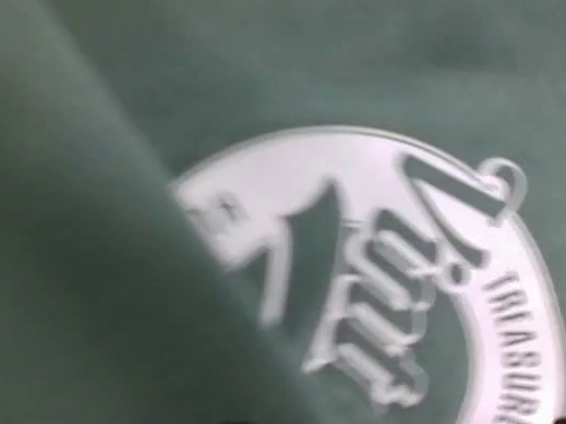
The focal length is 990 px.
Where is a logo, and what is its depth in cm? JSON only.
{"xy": [416, 294], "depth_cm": 17.5}
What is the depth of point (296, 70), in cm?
17.1
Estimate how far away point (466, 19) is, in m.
0.176
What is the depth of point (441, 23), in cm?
17.6
